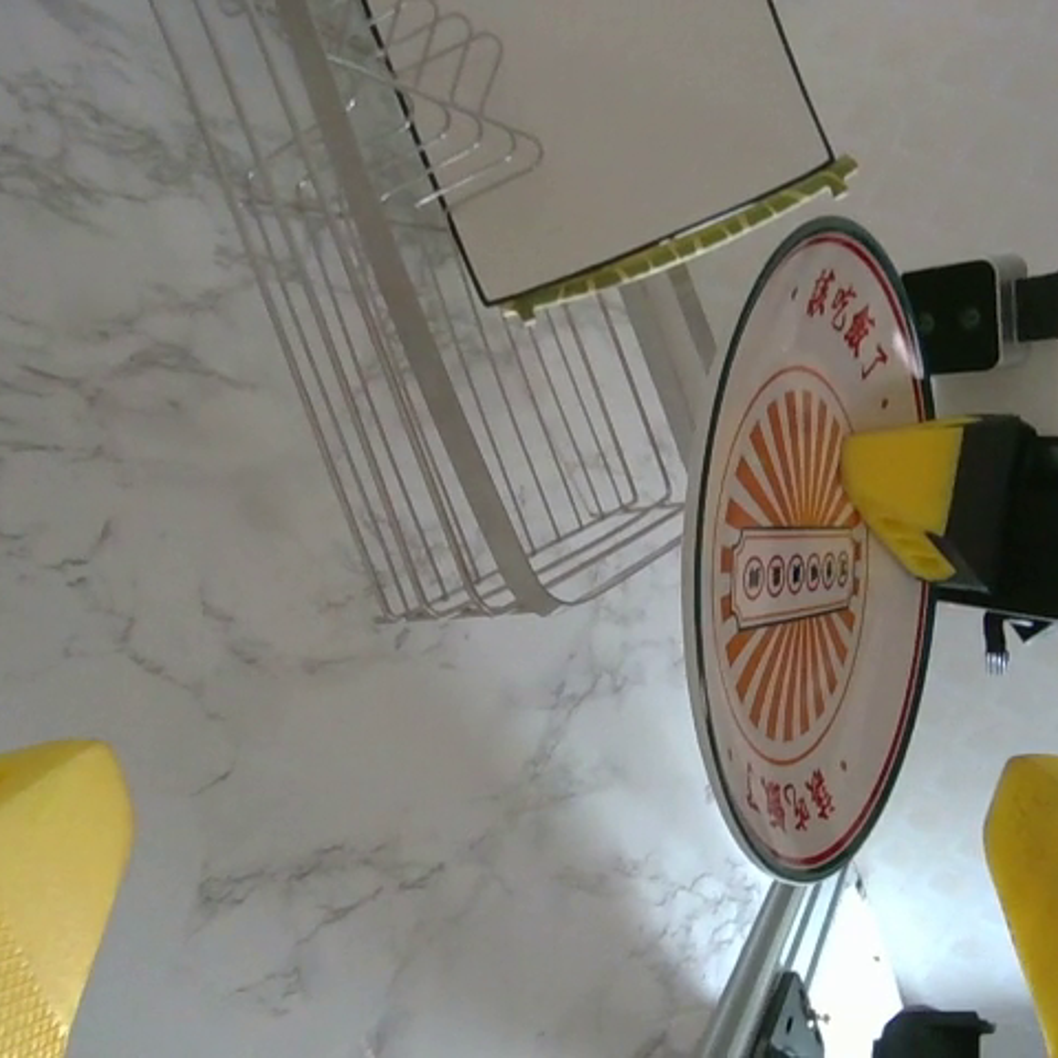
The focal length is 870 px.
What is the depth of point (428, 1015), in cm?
36.0
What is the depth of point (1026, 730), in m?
0.740
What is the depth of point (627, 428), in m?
0.692
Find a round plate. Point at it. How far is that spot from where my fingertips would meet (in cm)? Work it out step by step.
Where the fingertips would meet: at (559, 794), depth ~ 9.5 cm
Round plate: at (805, 618), depth ~ 24.7 cm
Ahead = object depth - fingertip depth = 24.7 - 9.5 = 15.2 cm
Right of the fingertips ~ 7.2 cm
Down from the fingertips ~ -0.3 cm
Straight-line distance = sqrt(ahead**2 + right**2 + down**2) = sqrt(15.2**2 + 7.2**2 + (-0.3)**2) = 16.8 cm
